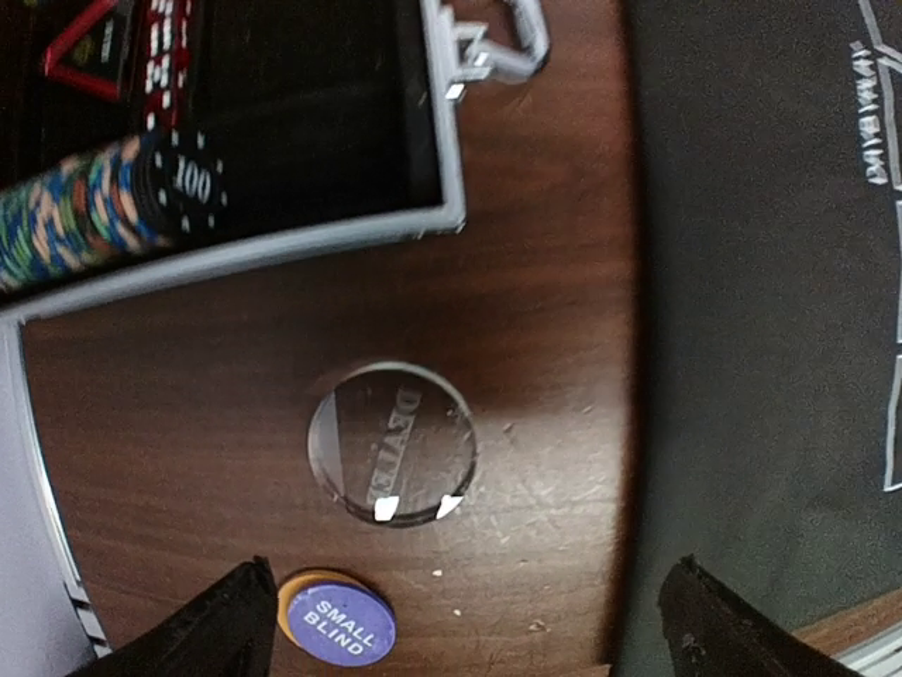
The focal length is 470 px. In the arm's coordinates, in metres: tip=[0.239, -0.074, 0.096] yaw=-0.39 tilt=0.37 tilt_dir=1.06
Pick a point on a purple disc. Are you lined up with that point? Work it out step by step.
Purple disc: at (340, 621)
Going straight down, the gripper lands at: (460, 480)
Gap right in the picture ≈ -0.050 m
Gap up in the picture ≈ -0.064 m
Picture right, in the arm's axes = (cos(yaw), sin(yaw)) = (cos(-0.39), sin(-0.39)) = (0.925, -0.380)
Picture up, in the arm's axes = (-sin(yaw), cos(yaw)) = (0.380, 0.925)
Move = gap right * picture right + gap up * picture up = -0.050 * (0.925, -0.380) + (-0.064) * (0.380, 0.925) = (-0.071, -0.040) m
New position = tip + move = (0.239, -0.074) + (-0.071, -0.040) = (0.168, -0.114) m
Distance to move = sqrt((-0.071)^2 + (-0.040)^2) = 0.081 m
Lined up (within 0.02 m)? 0.081 >= 0.02, so no
